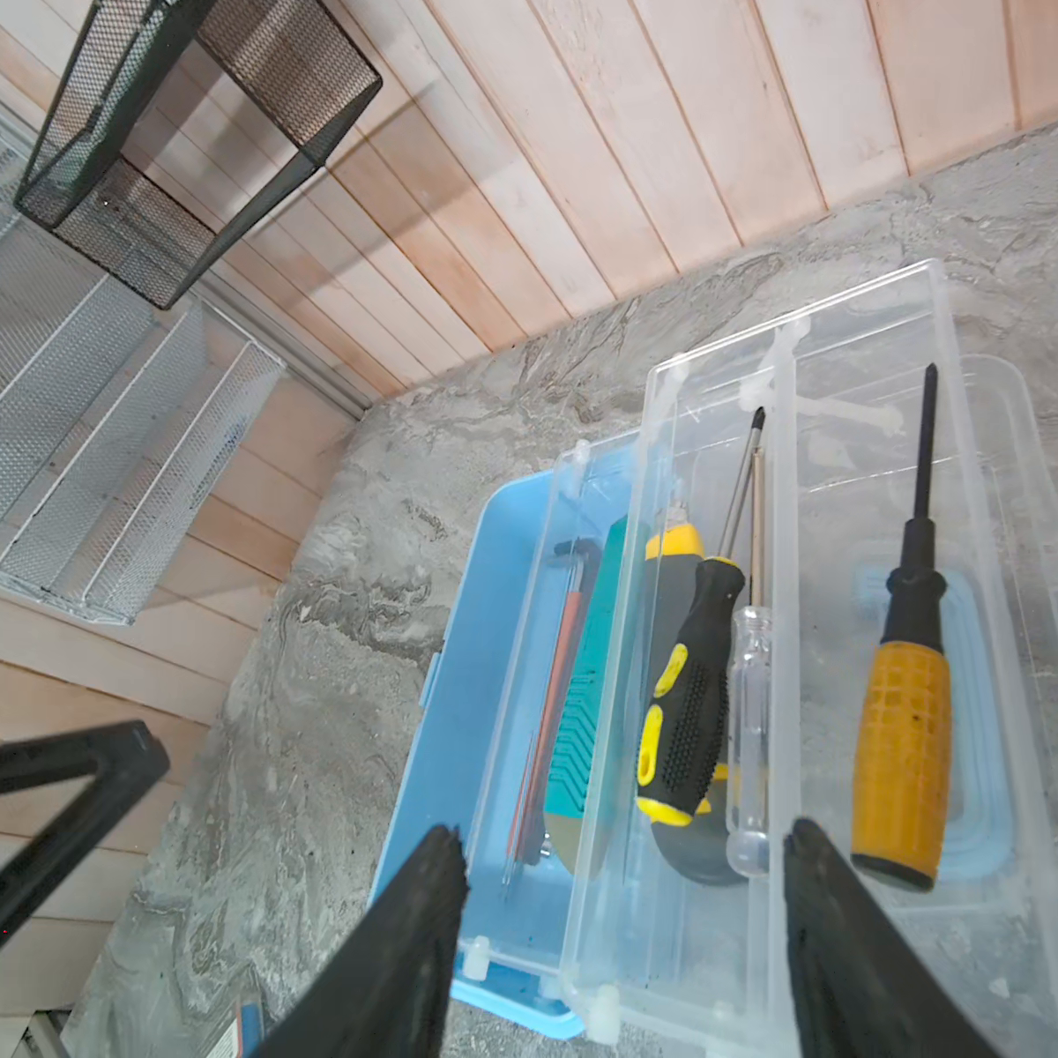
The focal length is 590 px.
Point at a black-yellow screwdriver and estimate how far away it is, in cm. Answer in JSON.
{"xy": [690, 715], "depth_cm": 18.5}
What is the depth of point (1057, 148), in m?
0.370
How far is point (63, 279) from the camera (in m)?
0.661
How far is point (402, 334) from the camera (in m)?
0.775
